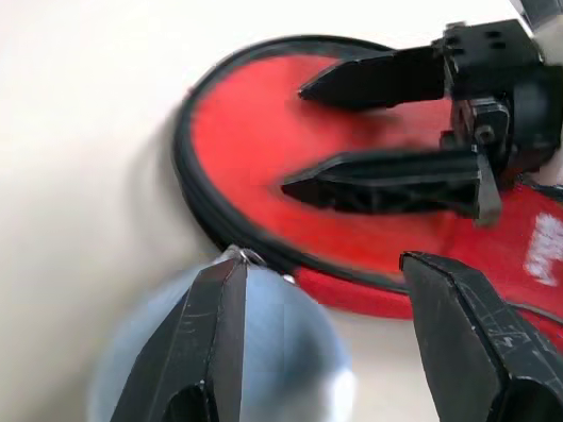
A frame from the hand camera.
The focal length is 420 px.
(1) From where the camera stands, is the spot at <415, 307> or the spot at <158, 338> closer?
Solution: the spot at <158, 338>
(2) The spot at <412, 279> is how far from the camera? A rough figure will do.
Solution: about 0.10 metres
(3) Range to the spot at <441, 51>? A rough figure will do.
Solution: about 0.19 metres
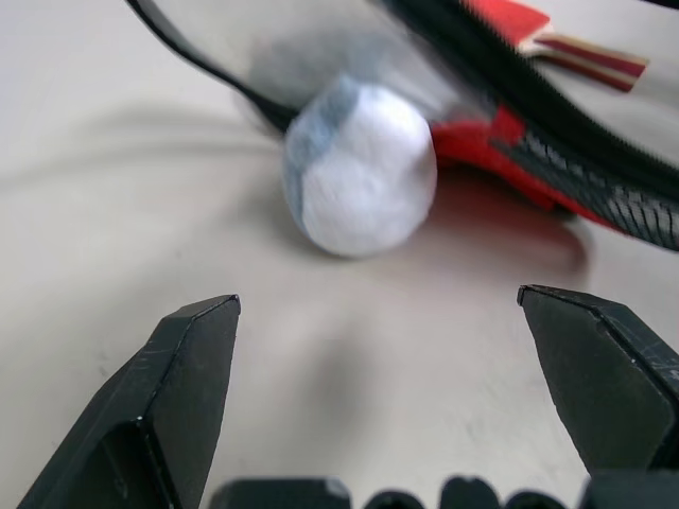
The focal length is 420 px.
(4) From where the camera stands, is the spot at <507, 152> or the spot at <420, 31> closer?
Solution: the spot at <420, 31>
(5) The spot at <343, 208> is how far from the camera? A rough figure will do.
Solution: about 0.17 metres
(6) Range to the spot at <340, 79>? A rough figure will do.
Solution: about 0.15 metres
